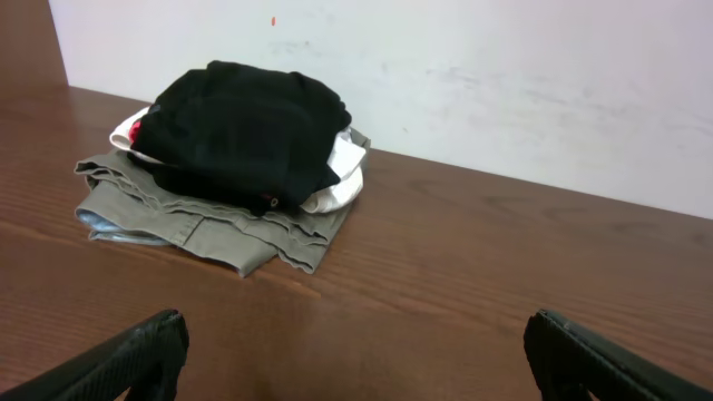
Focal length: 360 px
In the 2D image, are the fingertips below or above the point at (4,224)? below
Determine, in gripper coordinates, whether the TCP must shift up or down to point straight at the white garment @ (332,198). down
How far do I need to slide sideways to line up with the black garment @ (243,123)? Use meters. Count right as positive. -0.113
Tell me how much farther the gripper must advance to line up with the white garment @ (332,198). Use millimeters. 268
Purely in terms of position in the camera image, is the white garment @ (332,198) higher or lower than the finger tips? higher
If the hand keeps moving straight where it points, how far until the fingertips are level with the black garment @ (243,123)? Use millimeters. 276
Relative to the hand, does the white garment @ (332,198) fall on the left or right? left
